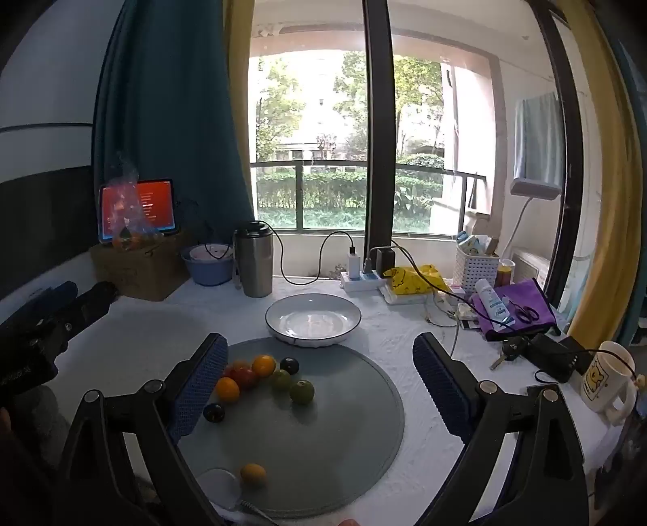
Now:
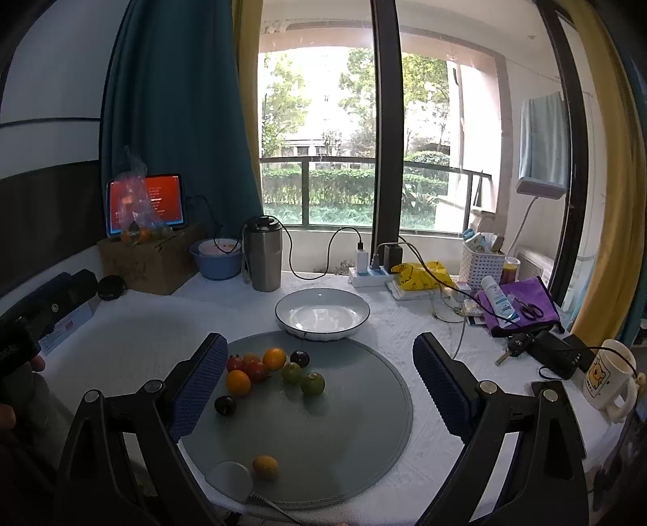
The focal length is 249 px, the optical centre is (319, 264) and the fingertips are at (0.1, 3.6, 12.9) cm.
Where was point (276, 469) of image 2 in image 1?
[264, 478]
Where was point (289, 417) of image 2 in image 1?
[279, 425]
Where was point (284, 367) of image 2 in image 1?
[273, 374]
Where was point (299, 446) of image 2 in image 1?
[288, 454]
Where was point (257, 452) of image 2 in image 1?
[246, 459]
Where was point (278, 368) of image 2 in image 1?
[267, 375]
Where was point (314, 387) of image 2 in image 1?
[304, 395]
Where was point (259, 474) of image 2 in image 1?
[246, 482]
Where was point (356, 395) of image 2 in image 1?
[347, 402]
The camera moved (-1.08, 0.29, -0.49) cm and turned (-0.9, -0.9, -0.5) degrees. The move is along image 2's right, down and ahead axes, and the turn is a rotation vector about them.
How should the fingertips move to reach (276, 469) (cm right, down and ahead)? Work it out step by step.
Same point in image 1: (264, 478)
Lens distortion: too large to triangulate
Depth ≈ 18.1 cm
Right of the camera ≈ -4.3 cm
Down from the camera ≈ 20.3 cm
From the fingertips = (right, down, depth) − fingertips = (-4.3, 20.3, 18.1) − (0.1, 3.6, 12.9) = (-4.4, 16.7, 5.2) cm
Would closing now pinch that exact spot? no
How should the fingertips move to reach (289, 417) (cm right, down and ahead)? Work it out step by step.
Same point in image 1: (279, 425)
Lens distortion: too large to triangulate
Depth ≈ 26.3 cm
Right of the camera ≈ -3.7 cm
Down from the camera ≈ 18.9 cm
From the fingertips = (right, down, depth) − fingertips = (-3.7, 18.9, 26.3) − (0.1, 3.6, 12.9) = (-3.8, 15.3, 13.4) cm
Would closing now pinch that exact spot? no
